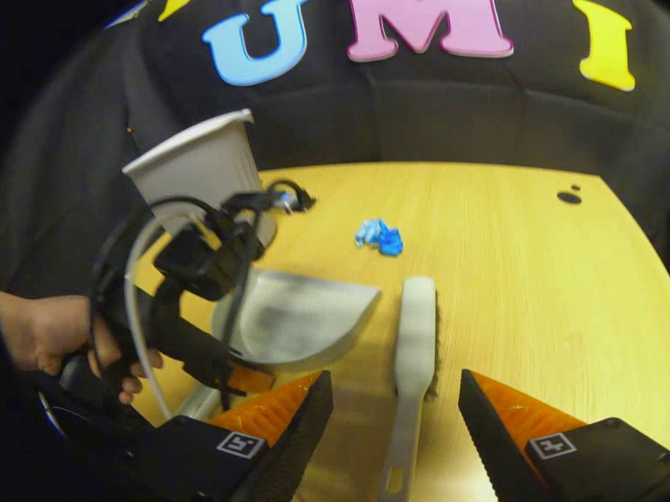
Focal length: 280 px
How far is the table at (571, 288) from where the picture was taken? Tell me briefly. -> The table at (571, 288) is at a depth of 23.5 cm.
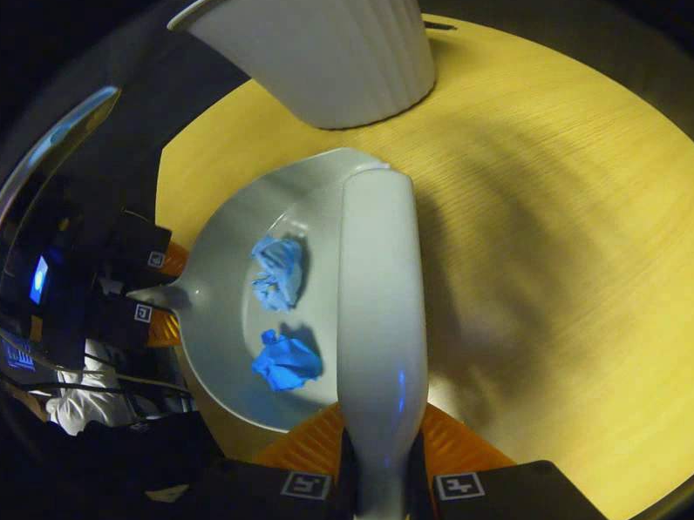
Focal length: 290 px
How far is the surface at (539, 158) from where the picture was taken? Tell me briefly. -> The surface at (539, 158) is at a depth of 17.0 cm.
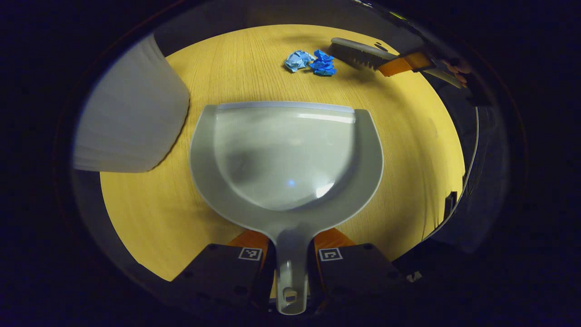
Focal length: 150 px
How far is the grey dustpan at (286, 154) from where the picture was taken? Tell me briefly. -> The grey dustpan at (286, 154) is at a depth of 15.3 cm.
